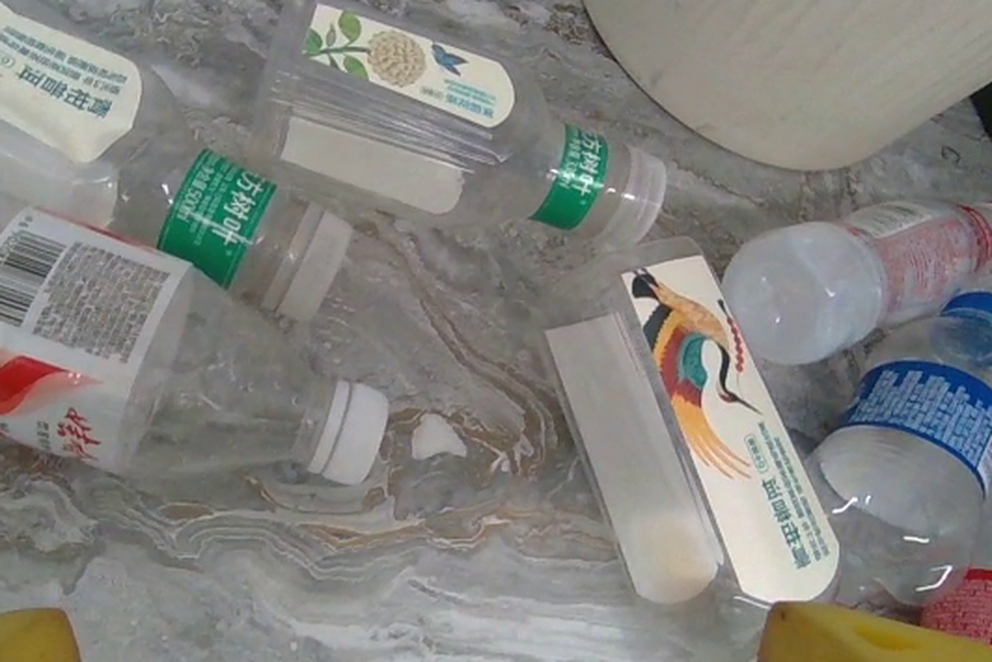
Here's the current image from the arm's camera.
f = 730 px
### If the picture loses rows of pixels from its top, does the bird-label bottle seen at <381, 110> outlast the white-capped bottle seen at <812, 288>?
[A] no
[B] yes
A

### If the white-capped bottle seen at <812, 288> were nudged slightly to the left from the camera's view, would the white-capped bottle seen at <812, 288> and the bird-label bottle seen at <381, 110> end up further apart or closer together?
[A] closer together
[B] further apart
A

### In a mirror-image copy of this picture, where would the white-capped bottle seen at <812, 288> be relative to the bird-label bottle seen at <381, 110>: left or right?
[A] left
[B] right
A

